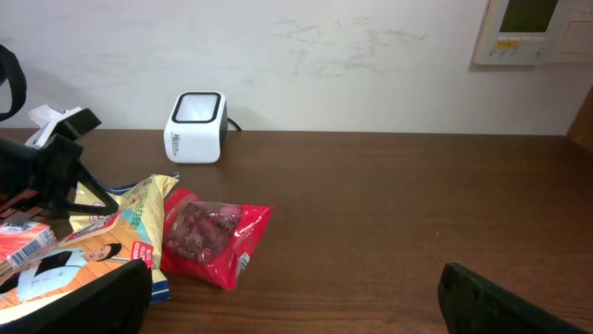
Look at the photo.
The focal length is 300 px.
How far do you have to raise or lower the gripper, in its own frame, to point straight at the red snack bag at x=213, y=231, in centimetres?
Down 11.2 cm
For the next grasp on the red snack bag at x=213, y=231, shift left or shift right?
Left
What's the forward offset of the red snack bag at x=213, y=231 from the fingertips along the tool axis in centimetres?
17.2 cm
